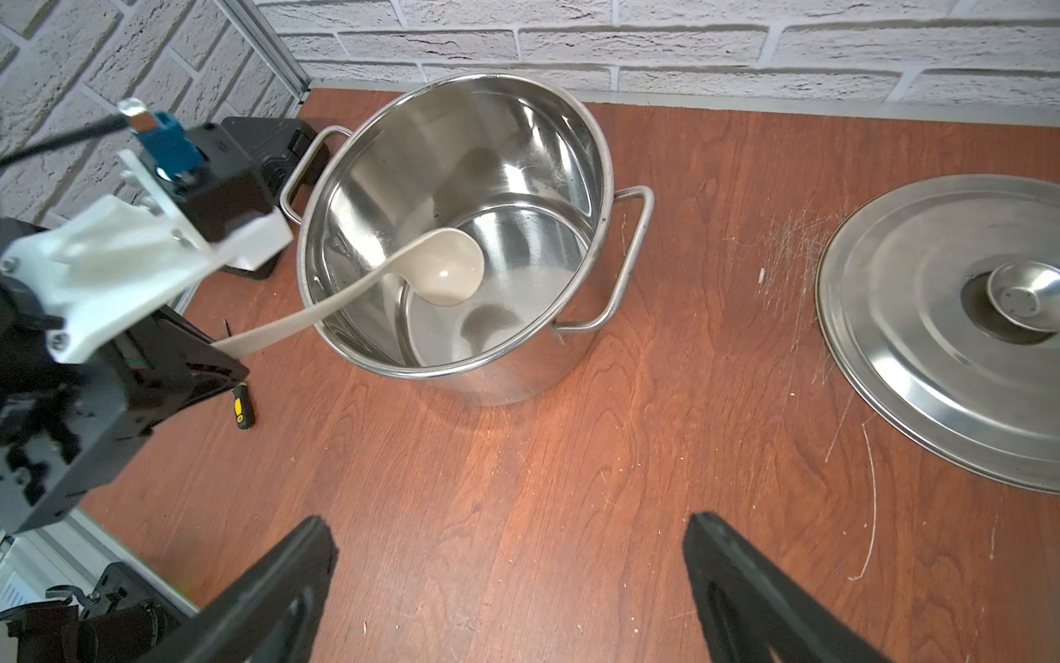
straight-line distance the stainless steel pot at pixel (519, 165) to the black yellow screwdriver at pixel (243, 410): 432 millimeters
